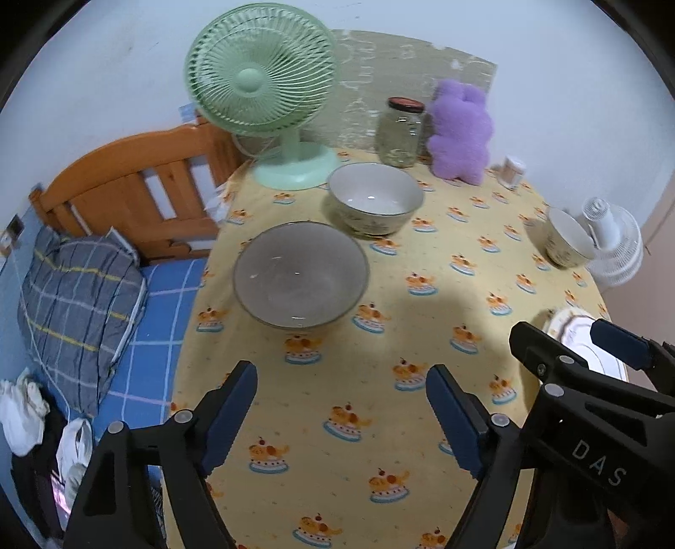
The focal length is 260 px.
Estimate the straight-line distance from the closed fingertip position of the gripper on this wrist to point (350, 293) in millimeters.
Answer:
116

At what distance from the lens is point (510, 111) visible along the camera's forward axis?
0.392 meters

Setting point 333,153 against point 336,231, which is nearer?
point 336,231

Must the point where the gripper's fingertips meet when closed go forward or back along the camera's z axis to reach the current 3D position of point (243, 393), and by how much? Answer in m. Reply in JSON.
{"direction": "back", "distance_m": 0.037}

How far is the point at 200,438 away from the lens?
6.3 cm

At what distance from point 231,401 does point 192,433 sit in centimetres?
2.0

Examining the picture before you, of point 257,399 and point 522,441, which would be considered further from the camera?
point 257,399

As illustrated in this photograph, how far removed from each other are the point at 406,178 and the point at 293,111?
0.182 meters

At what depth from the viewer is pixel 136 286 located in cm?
59.1

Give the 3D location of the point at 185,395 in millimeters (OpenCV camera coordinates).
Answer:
(-163, 105, 224)

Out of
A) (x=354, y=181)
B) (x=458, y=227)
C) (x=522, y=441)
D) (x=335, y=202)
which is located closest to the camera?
(x=522, y=441)

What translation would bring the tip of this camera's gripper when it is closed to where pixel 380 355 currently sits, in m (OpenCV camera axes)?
(0.042, 0.028, 0.132)

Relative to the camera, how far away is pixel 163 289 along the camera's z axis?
0.632 meters

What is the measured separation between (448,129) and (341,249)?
36.8 centimetres

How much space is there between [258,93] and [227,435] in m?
0.345

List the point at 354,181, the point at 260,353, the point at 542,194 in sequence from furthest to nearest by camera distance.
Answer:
the point at 542,194, the point at 354,181, the point at 260,353

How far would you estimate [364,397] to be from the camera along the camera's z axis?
0.782 ft

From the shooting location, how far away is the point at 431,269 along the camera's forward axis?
33.0 centimetres

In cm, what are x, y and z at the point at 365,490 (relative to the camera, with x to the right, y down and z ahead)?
(2.3, 17.8, 18.7)

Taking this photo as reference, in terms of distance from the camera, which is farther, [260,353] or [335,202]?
[335,202]

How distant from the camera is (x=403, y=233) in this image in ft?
1.195

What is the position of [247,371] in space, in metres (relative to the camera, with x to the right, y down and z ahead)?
(-0.039, 0.032, 0.100)

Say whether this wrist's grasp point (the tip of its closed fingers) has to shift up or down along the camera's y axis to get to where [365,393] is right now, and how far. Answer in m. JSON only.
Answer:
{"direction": "down", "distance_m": 0.062}

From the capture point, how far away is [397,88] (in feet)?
1.298

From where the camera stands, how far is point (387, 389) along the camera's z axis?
24.3 centimetres

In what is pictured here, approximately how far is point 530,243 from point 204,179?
74.2 cm

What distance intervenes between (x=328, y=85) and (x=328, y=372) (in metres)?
0.346
